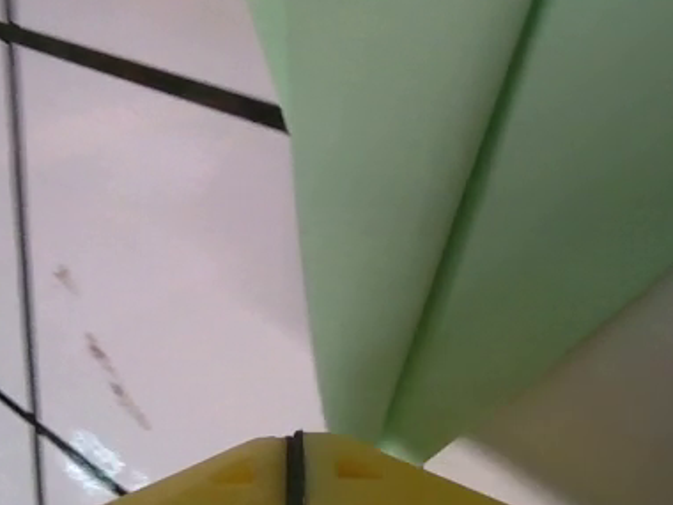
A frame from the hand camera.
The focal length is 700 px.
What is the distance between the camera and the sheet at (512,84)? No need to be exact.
Around 82 millimetres.
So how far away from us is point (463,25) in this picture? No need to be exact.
About 83 millimetres from the camera.
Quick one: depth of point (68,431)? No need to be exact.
The camera is 170 millimetres from point (68,431).
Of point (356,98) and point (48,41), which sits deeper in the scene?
Point (48,41) sits farther back.
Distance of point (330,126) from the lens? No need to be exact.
I'd say 97 millimetres.
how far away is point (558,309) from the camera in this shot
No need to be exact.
Maybe 88 millimetres.
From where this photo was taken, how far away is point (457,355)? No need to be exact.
That's 98 millimetres.
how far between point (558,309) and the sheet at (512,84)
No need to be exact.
Just about 28 millimetres.
